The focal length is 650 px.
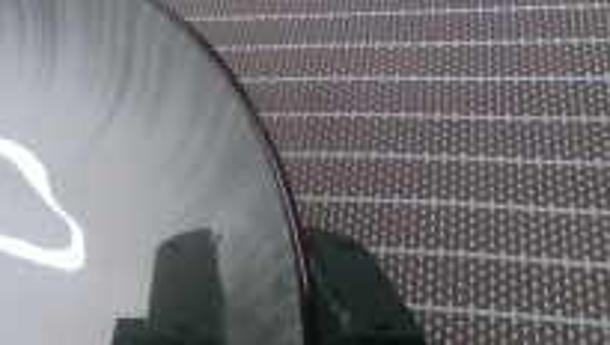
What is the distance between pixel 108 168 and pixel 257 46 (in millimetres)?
80

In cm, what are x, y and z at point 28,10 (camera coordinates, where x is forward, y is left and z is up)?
(12.6, 5.6, 3.3)

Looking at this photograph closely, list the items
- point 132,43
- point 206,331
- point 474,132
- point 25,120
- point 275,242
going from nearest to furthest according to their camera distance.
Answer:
1. point 206,331
2. point 275,242
3. point 132,43
4. point 25,120
5. point 474,132

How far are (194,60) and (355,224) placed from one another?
6.3 cm

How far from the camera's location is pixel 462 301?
138mm

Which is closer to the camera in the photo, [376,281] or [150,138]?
[376,281]

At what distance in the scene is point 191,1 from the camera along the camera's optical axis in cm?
20.8

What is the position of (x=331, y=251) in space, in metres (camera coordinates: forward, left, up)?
(0.092, -0.003, -0.011)

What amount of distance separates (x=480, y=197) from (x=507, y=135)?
0.064ft

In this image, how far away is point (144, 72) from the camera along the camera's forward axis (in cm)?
11.4

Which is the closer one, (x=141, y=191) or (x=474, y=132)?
(x=141, y=191)

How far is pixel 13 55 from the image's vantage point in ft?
0.438

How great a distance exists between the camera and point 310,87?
0.588 ft

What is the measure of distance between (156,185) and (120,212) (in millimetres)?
11

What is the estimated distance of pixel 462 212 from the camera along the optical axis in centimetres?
15.1

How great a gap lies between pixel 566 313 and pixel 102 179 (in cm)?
9.5

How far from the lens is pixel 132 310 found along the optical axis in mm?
112

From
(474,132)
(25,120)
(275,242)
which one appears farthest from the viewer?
(474,132)

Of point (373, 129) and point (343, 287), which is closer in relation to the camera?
point (343, 287)

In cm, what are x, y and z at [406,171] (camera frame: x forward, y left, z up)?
(15.9, -2.3, 0.0)

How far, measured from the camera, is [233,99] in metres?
0.098

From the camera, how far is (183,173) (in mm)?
110
